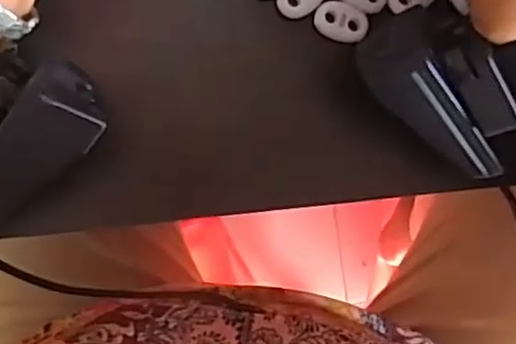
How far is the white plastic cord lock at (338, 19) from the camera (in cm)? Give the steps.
Edges: (313, 22), (368, 22)
Physical size ≈ 2.3 cm
Apparent size = 368 - 313 = 55 px
Focal length ≈ 700 px
Depth = focal length × physical size / apparent size = 700 × 2.3 / 55 = 29.3 cm
